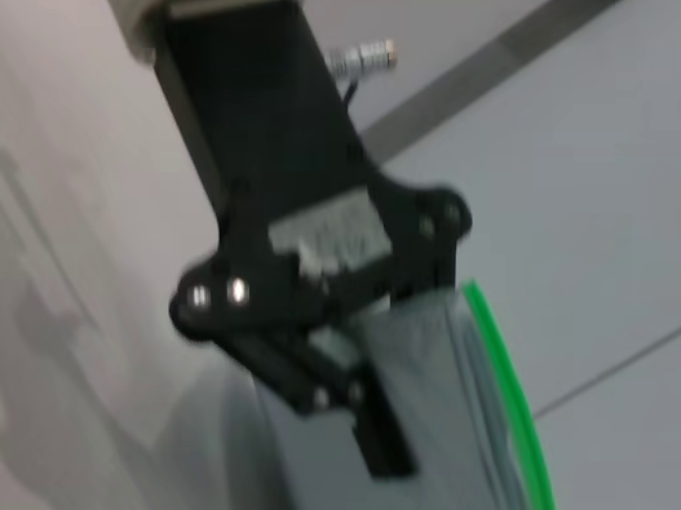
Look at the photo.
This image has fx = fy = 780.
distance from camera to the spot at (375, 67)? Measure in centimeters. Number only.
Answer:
23.1
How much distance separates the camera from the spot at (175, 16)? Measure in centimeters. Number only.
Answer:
21.9
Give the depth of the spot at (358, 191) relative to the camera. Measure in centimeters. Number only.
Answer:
20.8
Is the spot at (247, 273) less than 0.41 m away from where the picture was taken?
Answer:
Yep
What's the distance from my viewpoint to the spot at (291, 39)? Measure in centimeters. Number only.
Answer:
22.4
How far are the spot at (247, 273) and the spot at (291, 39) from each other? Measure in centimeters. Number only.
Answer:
7.2
